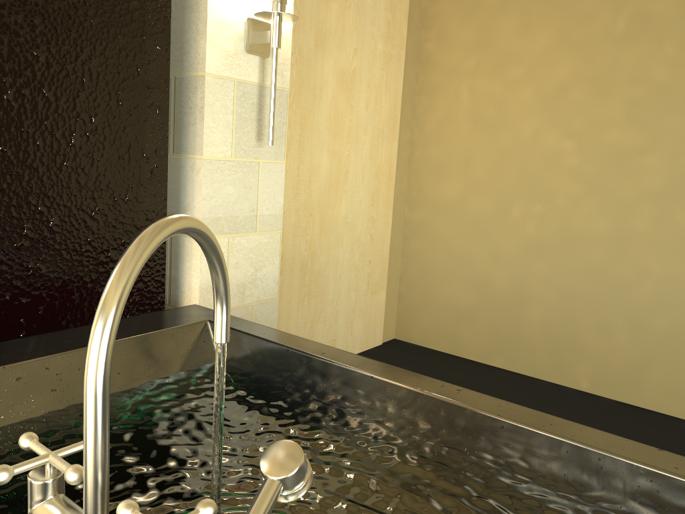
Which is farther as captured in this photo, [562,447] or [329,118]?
[329,118]

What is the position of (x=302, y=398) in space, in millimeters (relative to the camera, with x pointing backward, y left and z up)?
(-1572, 105, -399)

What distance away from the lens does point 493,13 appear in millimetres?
3644

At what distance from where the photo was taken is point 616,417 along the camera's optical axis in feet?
10.3

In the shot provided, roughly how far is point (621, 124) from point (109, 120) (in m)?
2.66

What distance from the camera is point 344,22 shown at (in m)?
3.31

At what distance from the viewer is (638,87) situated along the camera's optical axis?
10.5 ft

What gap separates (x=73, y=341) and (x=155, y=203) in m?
0.71

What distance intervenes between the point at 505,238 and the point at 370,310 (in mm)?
991

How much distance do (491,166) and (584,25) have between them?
36.9 inches

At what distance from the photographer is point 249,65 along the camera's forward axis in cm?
237

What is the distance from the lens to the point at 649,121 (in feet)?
10.4

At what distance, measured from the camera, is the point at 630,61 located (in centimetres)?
321

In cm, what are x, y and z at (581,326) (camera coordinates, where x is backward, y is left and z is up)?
(-348, -140, -46)

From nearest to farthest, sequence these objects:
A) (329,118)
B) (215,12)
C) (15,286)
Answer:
(15,286)
(215,12)
(329,118)

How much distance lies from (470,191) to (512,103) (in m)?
0.60

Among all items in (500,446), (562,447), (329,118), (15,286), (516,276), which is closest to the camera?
(562,447)

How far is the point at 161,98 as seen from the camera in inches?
82.4

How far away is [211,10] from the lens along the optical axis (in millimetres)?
2188

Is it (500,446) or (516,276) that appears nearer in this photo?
(500,446)

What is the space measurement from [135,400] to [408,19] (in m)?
3.13

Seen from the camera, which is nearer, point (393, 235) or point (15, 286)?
point (15, 286)

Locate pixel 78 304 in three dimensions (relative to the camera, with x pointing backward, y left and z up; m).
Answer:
(-1.96, 0.87, -0.19)
